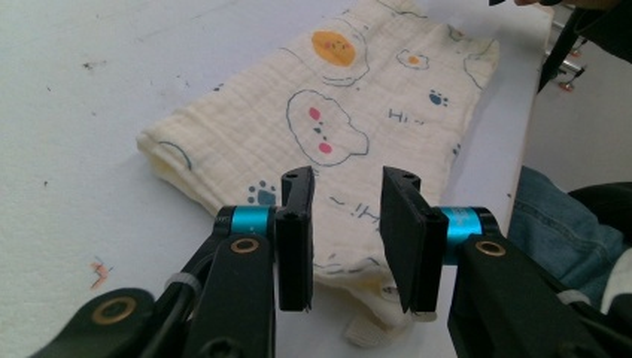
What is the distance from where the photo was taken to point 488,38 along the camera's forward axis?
1.161 feet

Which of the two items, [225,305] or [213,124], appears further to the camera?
[213,124]

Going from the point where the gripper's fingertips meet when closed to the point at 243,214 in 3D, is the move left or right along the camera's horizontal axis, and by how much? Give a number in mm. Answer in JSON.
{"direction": "left", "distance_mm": 28}

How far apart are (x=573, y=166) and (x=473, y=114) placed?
1.314 m

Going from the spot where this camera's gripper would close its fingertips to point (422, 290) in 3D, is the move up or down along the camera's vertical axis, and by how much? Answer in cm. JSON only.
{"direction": "down", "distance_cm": 1.9}

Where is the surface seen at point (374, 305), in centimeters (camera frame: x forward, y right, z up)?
(12.9, 2.3, -5.0)

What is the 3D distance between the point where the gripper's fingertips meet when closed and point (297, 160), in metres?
0.071

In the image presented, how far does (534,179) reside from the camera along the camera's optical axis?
1.113ft

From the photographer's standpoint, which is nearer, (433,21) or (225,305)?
(225,305)

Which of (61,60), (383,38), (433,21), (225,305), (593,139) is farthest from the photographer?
(593,139)

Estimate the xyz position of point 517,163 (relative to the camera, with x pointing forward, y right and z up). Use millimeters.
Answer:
(233, 146, 11)

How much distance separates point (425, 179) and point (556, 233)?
0.658 ft

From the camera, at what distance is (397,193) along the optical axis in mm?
90

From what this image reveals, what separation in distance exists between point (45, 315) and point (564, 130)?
1744 millimetres

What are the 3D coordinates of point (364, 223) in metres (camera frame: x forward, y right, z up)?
(0.167, 0.025, -0.023)

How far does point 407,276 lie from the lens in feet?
0.261

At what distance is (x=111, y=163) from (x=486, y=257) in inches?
6.63

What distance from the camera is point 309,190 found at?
90 millimetres

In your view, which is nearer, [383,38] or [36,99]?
[36,99]

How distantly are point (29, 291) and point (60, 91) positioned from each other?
0.116 meters

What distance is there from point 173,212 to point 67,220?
4.3 cm

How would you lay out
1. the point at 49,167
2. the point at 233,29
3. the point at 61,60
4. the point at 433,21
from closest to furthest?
the point at 49,167, the point at 61,60, the point at 233,29, the point at 433,21

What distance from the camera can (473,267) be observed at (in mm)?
64

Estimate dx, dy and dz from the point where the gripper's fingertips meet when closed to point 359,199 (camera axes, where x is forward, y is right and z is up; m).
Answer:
(0.066, 0.015, -0.004)

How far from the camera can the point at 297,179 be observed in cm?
9.5

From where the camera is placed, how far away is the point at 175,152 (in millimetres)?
151

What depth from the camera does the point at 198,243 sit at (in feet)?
0.477
